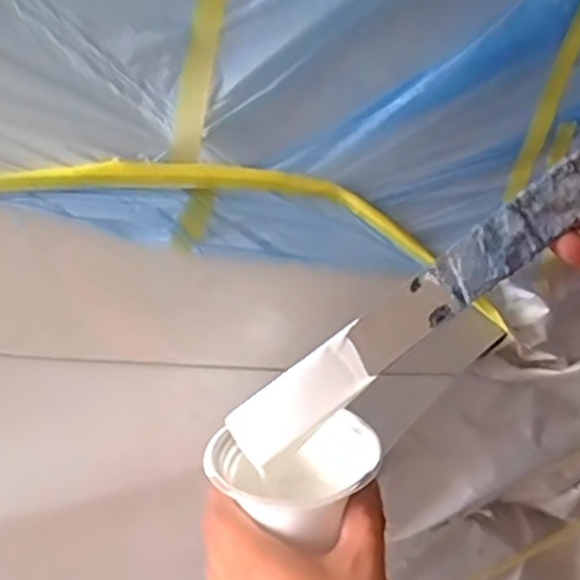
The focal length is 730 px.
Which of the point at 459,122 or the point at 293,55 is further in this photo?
the point at 459,122

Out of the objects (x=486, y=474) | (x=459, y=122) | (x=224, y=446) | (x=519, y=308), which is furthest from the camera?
(x=486, y=474)

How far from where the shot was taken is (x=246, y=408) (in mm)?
383

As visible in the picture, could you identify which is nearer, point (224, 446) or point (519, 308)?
point (224, 446)

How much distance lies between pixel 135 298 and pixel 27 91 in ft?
0.77

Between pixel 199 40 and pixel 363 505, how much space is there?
24.7cm

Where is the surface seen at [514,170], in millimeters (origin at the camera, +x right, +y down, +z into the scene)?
(142, -75, 456)

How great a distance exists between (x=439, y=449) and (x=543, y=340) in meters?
0.14

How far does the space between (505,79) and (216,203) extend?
0.627 feet

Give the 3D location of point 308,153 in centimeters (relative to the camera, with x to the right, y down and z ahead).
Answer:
(1.1, -7.5, 40.4)

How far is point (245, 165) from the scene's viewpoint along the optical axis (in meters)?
0.39

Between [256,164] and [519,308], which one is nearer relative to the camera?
[256,164]

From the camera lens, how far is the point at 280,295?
54.7cm

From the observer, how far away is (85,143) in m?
0.36

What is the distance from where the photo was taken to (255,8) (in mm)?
375

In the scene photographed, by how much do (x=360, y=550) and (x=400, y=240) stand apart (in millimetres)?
182

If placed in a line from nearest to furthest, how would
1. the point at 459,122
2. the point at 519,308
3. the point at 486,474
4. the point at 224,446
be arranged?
the point at 224,446 < the point at 459,122 < the point at 519,308 < the point at 486,474

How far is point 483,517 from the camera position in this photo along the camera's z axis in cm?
66.6

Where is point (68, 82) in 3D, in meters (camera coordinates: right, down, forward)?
(-0.103, -0.097, 0.355)

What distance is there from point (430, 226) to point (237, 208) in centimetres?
12.5

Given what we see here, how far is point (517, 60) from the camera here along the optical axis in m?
0.43

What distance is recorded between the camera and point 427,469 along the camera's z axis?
23.54 inches

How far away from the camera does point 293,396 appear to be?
1.260ft
